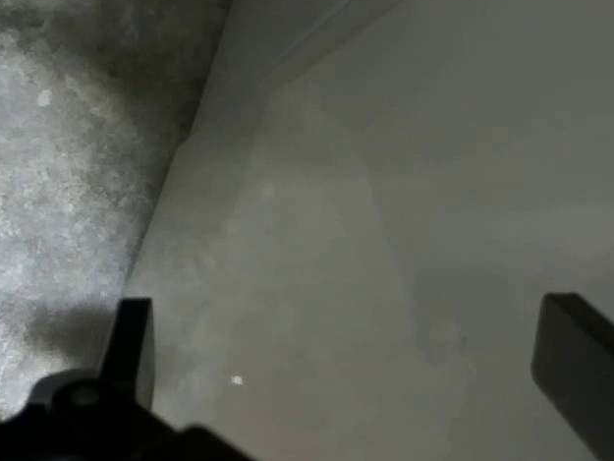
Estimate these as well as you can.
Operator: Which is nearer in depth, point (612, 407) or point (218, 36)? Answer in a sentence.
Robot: Point (612, 407) is nearer the lens.
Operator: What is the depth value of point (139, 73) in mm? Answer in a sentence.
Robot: It's about 932 mm away.
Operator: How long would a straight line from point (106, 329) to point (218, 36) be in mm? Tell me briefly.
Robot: ~424 mm
